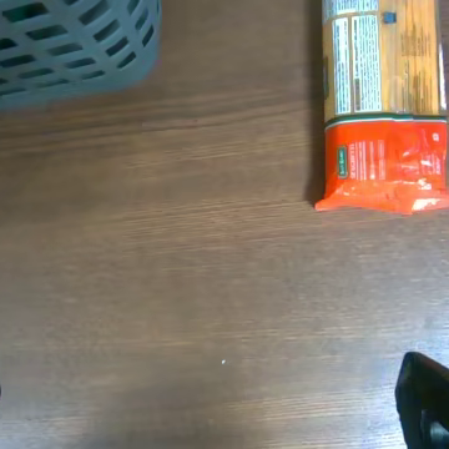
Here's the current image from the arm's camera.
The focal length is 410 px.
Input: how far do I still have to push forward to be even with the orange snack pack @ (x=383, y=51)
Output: Roughly 0.253 m.
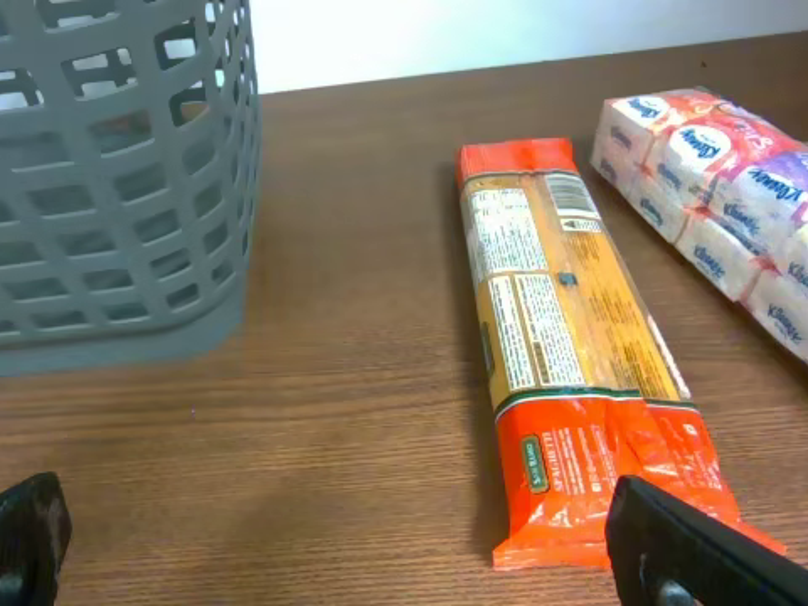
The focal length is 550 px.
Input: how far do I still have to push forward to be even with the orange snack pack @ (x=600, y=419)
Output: Roughly 0.111 m.
